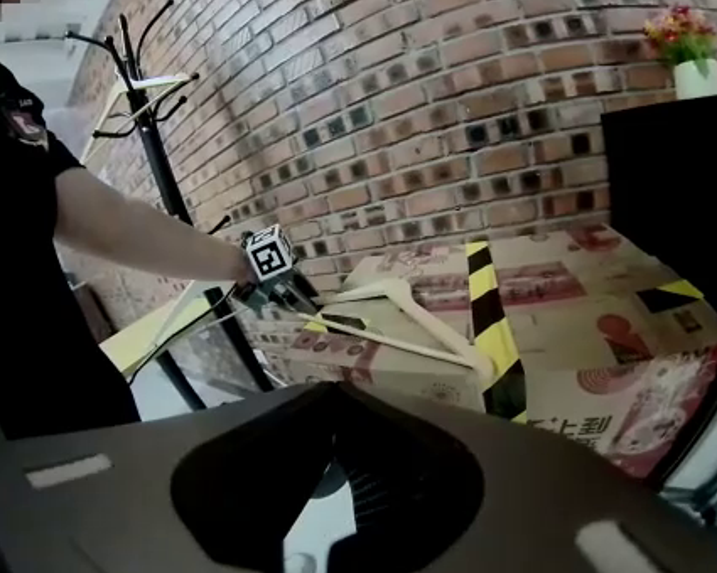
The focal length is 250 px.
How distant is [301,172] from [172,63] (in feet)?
2.333

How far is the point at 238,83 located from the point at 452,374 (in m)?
0.874

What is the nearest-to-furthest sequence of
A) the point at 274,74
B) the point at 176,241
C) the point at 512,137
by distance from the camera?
the point at 176,241
the point at 512,137
the point at 274,74

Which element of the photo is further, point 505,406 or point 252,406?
point 505,406

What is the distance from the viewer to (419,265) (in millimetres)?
565

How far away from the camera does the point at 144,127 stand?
43.3 centimetres

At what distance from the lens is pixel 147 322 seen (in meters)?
1.047

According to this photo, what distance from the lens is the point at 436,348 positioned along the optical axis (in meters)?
0.322

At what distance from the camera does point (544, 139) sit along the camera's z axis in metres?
0.417

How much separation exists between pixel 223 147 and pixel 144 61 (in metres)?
0.652

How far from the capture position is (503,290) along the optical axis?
387mm

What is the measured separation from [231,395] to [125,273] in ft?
4.114

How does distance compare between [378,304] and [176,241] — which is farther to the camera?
[378,304]

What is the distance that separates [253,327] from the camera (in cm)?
109.9

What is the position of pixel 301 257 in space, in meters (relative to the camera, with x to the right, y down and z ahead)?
(-0.182, -0.093, 0.791)

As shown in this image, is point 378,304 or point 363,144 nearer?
point 378,304

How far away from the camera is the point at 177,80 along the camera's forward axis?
1.177 ft

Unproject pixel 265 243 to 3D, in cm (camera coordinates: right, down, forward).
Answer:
(-16.2, -7.4, 42.2)

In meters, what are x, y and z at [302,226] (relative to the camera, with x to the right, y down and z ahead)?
(-0.166, -0.179, 0.733)

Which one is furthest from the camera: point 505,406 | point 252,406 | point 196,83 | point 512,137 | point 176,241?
point 196,83

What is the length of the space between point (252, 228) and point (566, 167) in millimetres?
897

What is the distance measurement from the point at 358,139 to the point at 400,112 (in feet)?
0.390

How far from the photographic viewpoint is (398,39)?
1.321 feet
